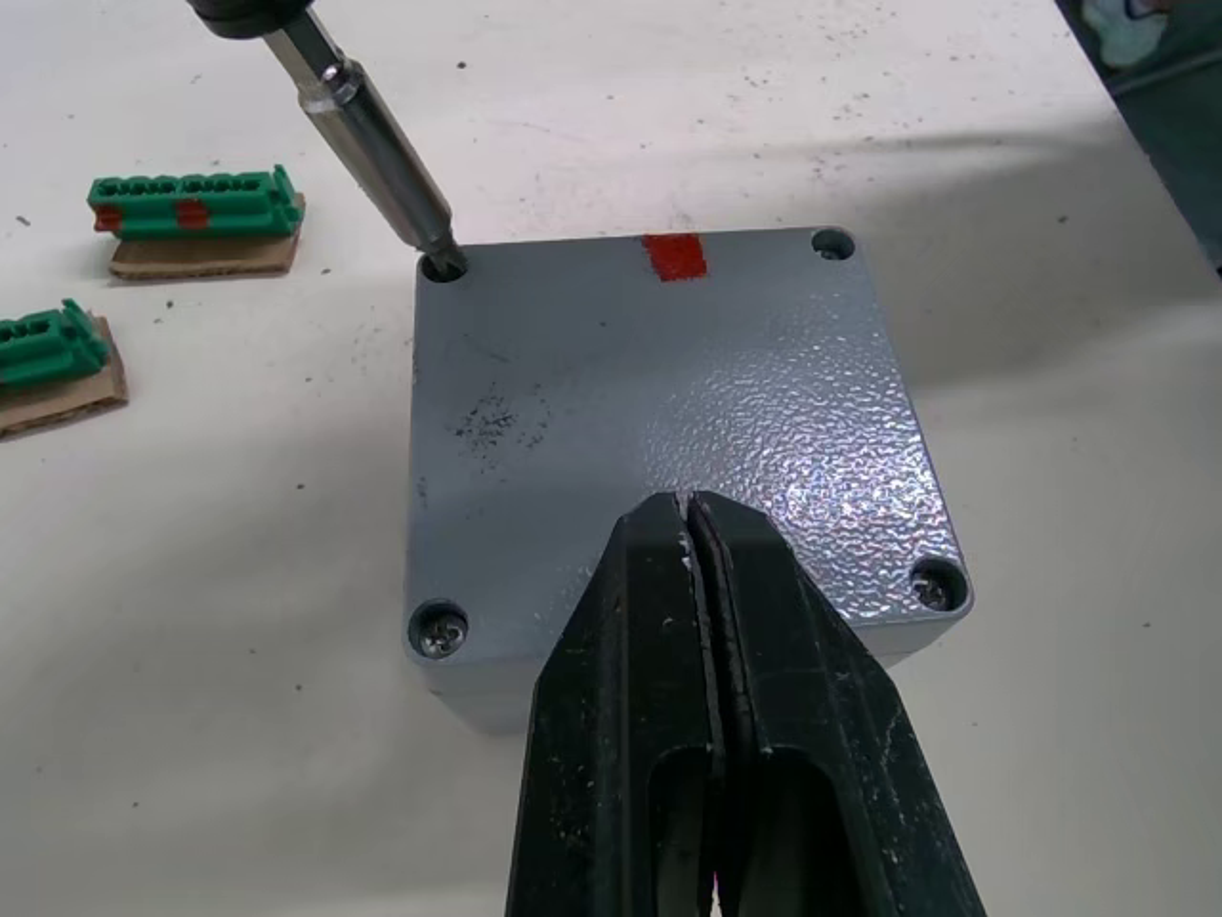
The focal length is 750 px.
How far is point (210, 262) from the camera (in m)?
0.194
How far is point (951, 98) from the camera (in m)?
0.241
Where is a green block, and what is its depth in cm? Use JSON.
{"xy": [218, 205], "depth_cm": 18.8}
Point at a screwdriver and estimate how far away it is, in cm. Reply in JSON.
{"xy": [337, 94], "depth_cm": 8.9}
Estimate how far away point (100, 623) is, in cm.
15.0
